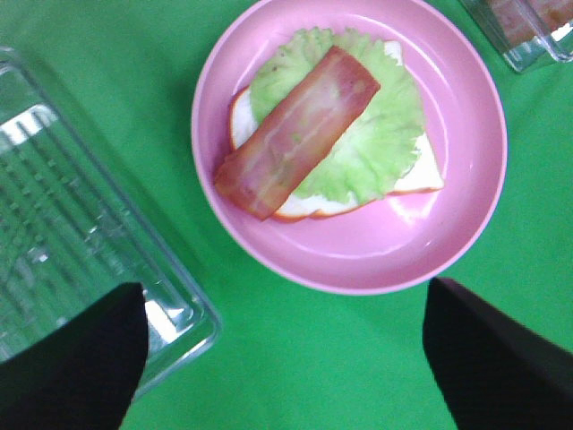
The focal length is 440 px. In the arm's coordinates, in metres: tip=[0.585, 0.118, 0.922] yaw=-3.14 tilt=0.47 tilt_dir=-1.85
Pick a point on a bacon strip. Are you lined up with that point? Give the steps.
Bacon strip: at (260, 174)
Going straight down, the gripper lands at: (242, 264)
Gap right in the image ≈ 0.008 m
Gap up in the image ≈ 0.058 m
Image right, in the arm's axes = (cos(yaw), sin(yaw)) = (cos(-3.14), sin(-3.14)) = (-1.000, -0.002)
Image up, in the arm's axes = (-sin(yaw), cos(yaw)) = (0.002, -1.000)
Move = gap right × image right + gap up × image up = 0.008 × (-1.000, -0.002) + 0.058 × (0.002, -1.000) = (-0.008, -0.058) m
Target = tip + move = (0.585, 0.118) + (-0.008, -0.058) = (0.577, 0.060) m
Distance to move = √((-0.008)² + (-0.058)²) = 0.059 m
Lined up (within 0.02 m)? 0.059 ≥ 0.02, so no
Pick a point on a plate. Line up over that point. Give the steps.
Plate: at (387, 246)
Going straight down, the gripper lands at: (242, 264)
Gap right in the image ≈ 0.100 m
Gap up in the image ≈ 0.013 m
Image right, in the arm's axes = (cos(yaw), sin(yaw)) = (cos(-3.14), sin(-3.14)) = (-1.000, -0.002)
Image up, in the arm's axes = (-sin(yaw), cos(yaw)) = (0.002, -1.000)
Move = gap right × image right + gap up × image up = 0.100 × (-1.000, -0.002) + 0.013 × (0.002, -1.000) = (-0.100, -0.013) m
Target = tip + move = (0.585, 0.118) + (-0.100, -0.013) = (0.485, 0.105) m
Distance to move = √((-0.100)² + (-0.013)²) = 0.101 m
Lined up to begin with (within 0.02 m)? 0.101 ≥ 0.02, so no
